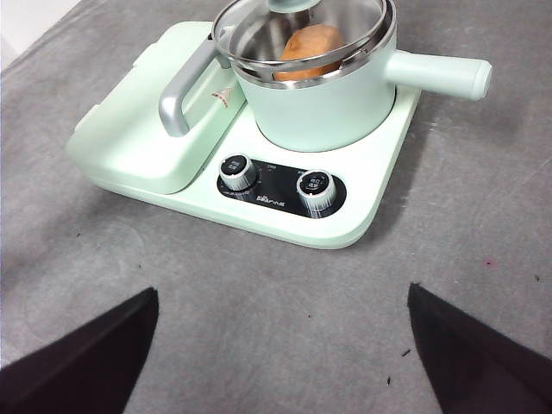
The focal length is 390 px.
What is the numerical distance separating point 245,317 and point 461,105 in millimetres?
339

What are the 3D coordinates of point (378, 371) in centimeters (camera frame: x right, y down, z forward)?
(7.6, 13.3, 31.4)

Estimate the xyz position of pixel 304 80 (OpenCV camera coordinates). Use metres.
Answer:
(0.017, -0.103, 0.321)

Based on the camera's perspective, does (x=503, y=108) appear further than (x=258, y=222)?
Yes

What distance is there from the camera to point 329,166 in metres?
0.374

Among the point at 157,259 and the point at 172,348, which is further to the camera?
the point at 157,259

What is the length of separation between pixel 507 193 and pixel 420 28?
0.298m

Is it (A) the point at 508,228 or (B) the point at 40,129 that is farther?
(B) the point at 40,129

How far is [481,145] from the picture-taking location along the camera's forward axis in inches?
16.26

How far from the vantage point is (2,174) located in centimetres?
58.2

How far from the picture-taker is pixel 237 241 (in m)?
0.417

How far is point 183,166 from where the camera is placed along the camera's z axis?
0.391 metres

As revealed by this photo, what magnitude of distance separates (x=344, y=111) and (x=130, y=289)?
285 millimetres

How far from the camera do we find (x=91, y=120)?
45.4 cm

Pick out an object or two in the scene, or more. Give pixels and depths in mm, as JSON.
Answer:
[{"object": "grey bench", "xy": [260, 302], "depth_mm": 371}]

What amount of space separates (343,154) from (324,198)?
0.063 metres

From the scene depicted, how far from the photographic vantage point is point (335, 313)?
1.142 ft

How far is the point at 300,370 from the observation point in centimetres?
32.8
